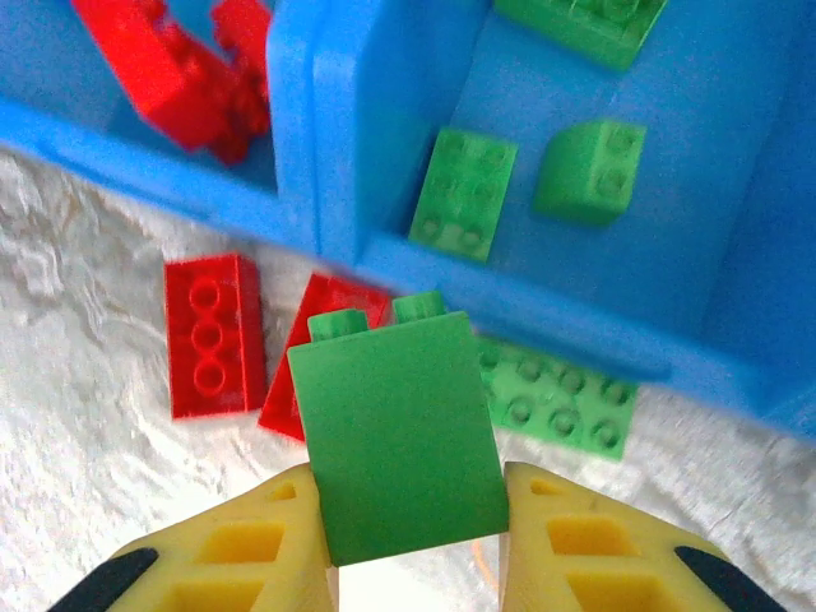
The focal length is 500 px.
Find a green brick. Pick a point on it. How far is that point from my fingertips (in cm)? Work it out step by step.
Where the fingertips would meet: pixel (415, 495), depth ≈ 9.3 cm
Green brick: pixel (395, 434), depth ≈ 8.4 cm
Forward = object depth - fingertip depth = 8.4 - 9.3 = -0.9 cm
Right of the fingertips ≈ -0.3 cm
Down from the fingertips ≈ -1.4 cm
Distance = √(forward² + right² + down²) = √((-0.9)² + (-0.3)² + (-1.4)²) = 1.7 cm
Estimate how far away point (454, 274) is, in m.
0.156
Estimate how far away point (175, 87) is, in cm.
16.1
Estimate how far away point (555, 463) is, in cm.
20.0
